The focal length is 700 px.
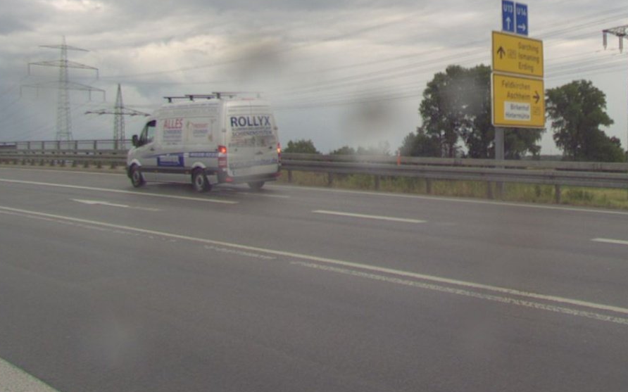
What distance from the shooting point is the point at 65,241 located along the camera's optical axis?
39.4ft

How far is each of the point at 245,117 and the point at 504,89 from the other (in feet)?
22.4

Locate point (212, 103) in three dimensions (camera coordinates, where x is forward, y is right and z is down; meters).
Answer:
(19.30, -2.66, -2.43)

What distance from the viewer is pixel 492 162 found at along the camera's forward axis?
55.2 feet

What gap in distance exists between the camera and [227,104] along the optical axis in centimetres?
1889

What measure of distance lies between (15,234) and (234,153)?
6081 mm

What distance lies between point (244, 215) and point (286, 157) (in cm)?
396

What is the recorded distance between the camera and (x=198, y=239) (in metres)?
11.4

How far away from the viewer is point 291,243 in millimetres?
10558

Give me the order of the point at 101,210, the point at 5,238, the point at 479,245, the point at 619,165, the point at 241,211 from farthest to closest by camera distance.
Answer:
the point at 101,210, the point at 241,211, the point at 619,165, the point at 5,238, the point at 479,245

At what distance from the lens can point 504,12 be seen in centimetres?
1824

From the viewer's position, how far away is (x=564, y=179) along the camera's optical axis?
15.0 metres

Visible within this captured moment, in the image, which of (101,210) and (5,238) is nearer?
(5,238)

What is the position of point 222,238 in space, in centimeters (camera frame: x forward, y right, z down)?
(1141, -138, 64)

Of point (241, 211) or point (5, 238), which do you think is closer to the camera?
point (5, 238)

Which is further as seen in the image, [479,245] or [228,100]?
[228,100]

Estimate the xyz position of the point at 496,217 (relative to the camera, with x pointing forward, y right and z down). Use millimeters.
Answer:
(12810, 3390, 411)

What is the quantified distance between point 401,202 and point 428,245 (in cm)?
654

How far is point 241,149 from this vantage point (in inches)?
720

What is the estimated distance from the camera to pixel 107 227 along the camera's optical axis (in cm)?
1358

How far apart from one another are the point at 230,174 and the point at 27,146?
28.5 meters

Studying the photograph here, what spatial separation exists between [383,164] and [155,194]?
21.6ft

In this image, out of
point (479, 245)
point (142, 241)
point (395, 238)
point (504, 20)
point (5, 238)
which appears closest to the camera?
point (479, 245)
